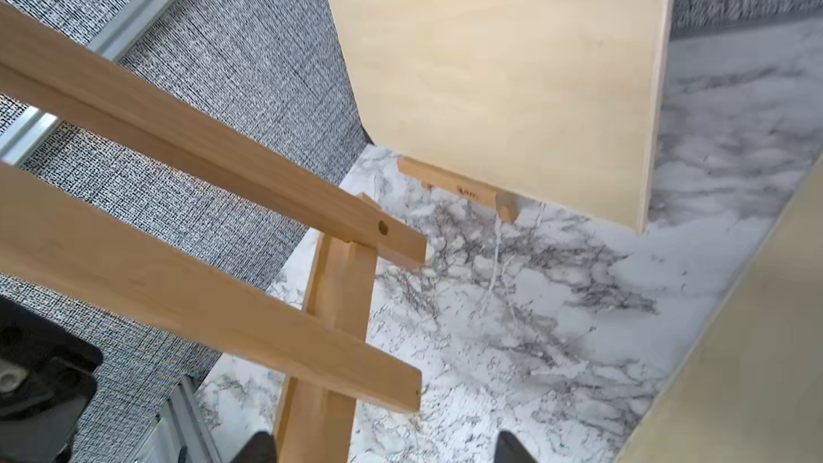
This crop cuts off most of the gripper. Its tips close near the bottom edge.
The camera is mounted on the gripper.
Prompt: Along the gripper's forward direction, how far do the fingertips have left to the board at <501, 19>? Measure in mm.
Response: 306 mm.

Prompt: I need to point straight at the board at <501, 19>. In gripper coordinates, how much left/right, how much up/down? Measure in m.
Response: It's 0.097 m to the right and 0.101 m up in the gripper's frame.

